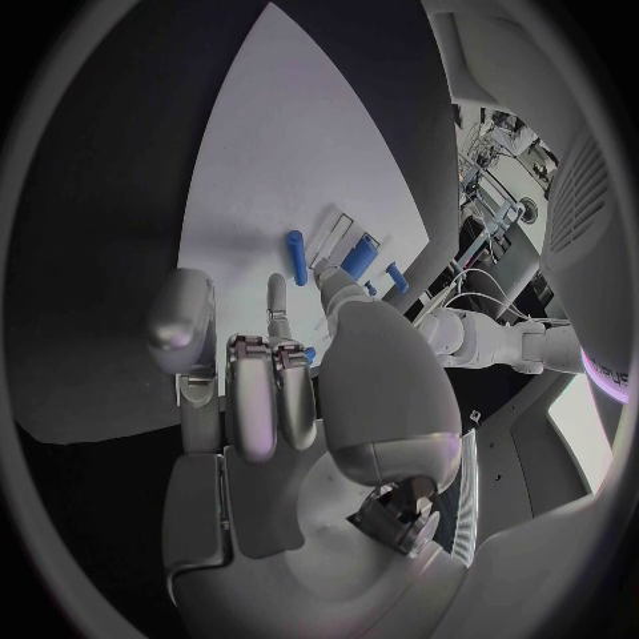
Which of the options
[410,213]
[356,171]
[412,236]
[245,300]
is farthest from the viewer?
[412,236]

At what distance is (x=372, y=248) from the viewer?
0.586 ft

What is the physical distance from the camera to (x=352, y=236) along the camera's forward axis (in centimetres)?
17.2

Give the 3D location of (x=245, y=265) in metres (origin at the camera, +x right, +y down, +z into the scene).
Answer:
(-0.060, -0.037, 0.146)

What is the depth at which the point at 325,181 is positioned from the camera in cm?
12.9

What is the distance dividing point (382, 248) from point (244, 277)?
0.629 feet

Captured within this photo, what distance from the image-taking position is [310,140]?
0.328 feet

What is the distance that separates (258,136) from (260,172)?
2.0 cm

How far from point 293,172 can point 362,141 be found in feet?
0.21

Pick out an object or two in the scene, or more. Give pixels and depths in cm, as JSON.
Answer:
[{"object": "bar", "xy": [297, 257], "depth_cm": 15.3}]

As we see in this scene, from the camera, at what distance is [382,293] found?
37.0 centimetres

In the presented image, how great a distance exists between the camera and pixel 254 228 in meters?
0.13

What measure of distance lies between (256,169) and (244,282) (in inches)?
3.28

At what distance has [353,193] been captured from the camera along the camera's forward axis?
15.1 cm

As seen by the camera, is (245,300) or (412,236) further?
(412,236)

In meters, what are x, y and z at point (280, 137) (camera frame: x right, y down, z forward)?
(-0.022, -0.091, 0.090)

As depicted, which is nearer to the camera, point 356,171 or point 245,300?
point 356,171

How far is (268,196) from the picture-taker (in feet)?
0.38
